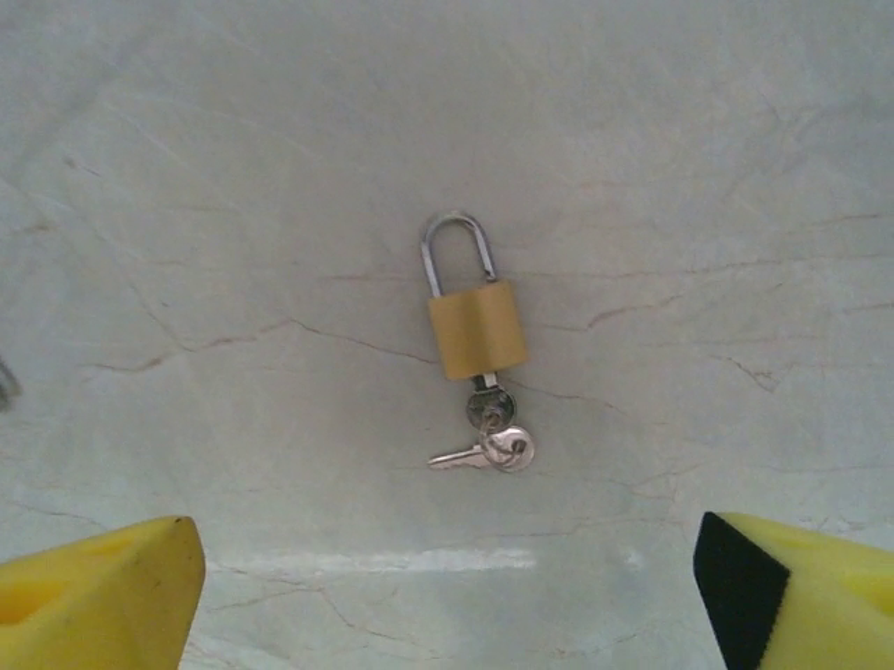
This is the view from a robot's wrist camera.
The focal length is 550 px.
Query: Figure out the distance from the fingertips to the brass padlock at pixel <479, 335>. (Unit: cm) A rough figure will do. Reply in plain English.
Result: 7 cm.
